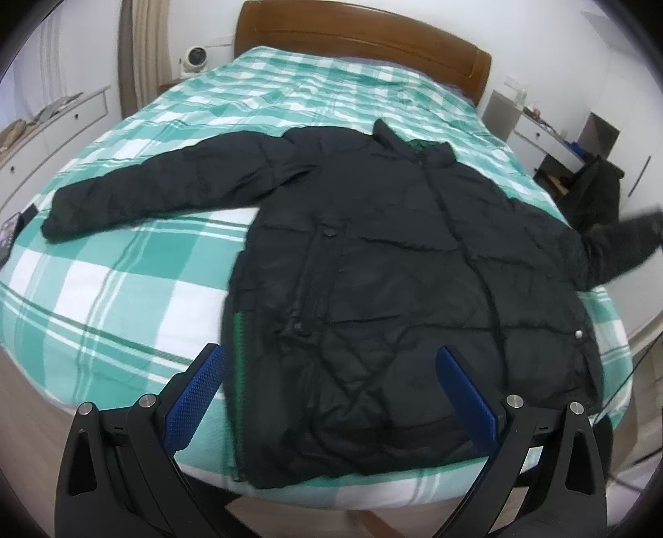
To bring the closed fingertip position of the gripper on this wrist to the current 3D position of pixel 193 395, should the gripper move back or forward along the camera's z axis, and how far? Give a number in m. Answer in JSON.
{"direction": "back", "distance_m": 0.057}

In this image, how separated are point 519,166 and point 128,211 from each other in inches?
49.75

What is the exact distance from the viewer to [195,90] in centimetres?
71.4

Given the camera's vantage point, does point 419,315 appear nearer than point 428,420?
No

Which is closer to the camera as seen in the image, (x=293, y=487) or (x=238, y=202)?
(x=293, y=487)

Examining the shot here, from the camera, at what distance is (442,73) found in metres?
1.244

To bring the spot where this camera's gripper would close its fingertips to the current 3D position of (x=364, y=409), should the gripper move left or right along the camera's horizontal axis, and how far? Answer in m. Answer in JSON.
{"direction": "right", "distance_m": 0.026}

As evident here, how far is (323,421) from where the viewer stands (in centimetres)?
16.6

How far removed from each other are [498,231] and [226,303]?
38.6 cm

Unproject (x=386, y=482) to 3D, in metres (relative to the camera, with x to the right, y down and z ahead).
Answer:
(0.051, 0.186, 0.167)

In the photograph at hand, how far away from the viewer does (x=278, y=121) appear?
53.0cm

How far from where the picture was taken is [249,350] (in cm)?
17.5

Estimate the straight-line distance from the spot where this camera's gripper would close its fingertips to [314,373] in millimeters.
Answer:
61

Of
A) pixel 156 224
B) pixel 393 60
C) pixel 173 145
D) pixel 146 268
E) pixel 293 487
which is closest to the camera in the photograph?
pixel 293 487

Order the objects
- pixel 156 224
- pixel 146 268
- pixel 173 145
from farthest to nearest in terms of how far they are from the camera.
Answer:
pixel 173 145 > pixel 156 224 > pixel 146 268

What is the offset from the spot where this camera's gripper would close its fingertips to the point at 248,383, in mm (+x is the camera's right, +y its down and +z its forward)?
(-57, 42, 31)

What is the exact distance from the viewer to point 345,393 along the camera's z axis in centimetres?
17.5

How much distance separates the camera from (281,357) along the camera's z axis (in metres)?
0.175

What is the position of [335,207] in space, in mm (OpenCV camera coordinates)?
(6, -79, 298)

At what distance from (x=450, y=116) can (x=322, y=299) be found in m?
1.338

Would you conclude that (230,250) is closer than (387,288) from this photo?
No

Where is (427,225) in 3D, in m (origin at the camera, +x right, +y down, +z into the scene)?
(0.127, -0.063, 0.313)

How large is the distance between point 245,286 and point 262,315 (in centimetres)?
3.4

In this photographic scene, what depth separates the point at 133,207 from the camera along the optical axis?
0.259 m

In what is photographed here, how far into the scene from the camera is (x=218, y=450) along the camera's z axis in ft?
0.512

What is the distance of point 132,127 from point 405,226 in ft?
2.383

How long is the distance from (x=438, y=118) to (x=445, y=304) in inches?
46.00
